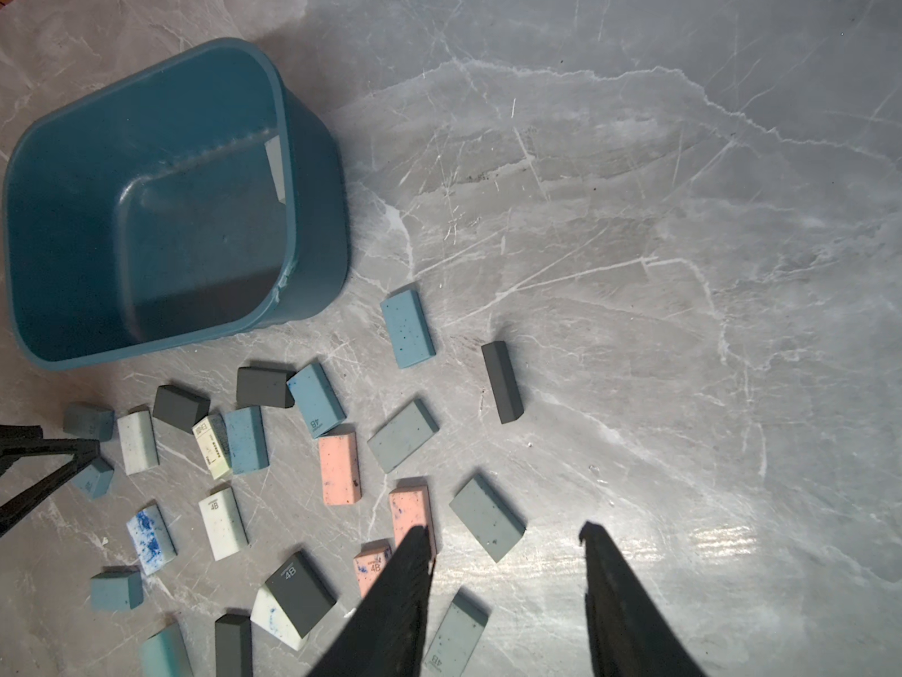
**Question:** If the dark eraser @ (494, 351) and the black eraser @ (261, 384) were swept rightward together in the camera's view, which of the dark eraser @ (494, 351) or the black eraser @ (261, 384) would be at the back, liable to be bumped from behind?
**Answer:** the black eraser

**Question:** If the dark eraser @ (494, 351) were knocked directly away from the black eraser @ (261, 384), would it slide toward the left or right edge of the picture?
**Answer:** right

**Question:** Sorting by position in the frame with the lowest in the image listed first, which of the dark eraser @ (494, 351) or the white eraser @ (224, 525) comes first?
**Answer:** the white eraser

